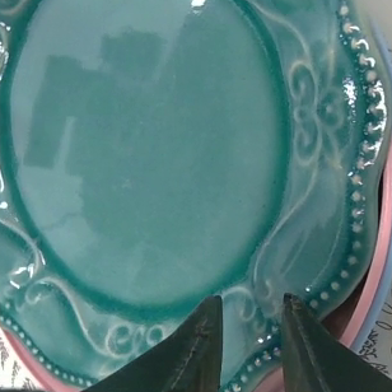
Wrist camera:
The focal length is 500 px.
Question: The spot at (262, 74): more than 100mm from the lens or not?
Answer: yes

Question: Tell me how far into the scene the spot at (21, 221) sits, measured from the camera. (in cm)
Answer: 23.0cm

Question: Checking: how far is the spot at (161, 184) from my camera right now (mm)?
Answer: 188mm

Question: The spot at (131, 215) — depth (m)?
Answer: 0.198m

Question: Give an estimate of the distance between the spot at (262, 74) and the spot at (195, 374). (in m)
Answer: 0.103m

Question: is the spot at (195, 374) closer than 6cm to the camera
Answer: no

